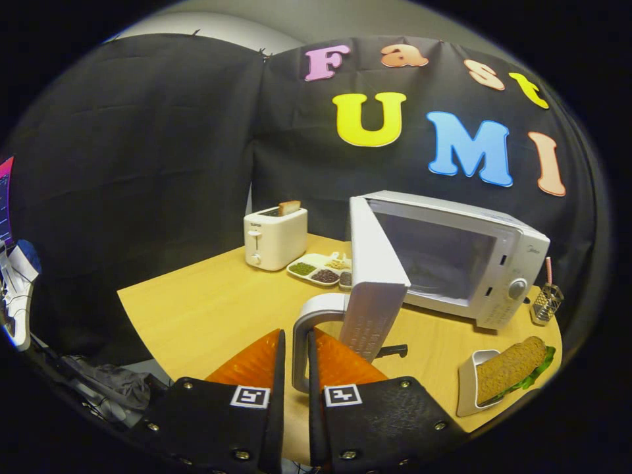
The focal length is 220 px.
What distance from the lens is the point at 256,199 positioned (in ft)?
3.865

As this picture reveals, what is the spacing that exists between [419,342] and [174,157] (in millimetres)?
1104

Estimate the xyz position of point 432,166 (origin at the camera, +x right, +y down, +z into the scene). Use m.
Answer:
(0.445, -0.306, 0.695)

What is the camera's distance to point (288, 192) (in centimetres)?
105.7

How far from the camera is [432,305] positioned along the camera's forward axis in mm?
406

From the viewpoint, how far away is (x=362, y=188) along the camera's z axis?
867 millimetres

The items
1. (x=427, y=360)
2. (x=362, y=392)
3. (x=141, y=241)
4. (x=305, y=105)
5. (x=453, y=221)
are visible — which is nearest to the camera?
(x=362, y=392)

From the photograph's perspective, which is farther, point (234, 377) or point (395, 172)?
point (395, 172)

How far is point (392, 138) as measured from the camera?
2.449 ft

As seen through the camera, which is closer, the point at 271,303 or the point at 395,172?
the point at 271,303

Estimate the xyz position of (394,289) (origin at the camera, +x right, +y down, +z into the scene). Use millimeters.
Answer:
(43, 32, 109)

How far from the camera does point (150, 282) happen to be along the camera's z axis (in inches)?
19.18

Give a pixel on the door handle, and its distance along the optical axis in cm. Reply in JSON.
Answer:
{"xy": [301, 336], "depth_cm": 13.4}

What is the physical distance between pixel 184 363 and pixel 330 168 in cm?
93.4

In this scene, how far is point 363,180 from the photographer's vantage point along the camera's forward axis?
0.856m

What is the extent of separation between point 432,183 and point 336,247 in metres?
0.478

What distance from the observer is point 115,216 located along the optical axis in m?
0.574

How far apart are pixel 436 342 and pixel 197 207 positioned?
1.061m
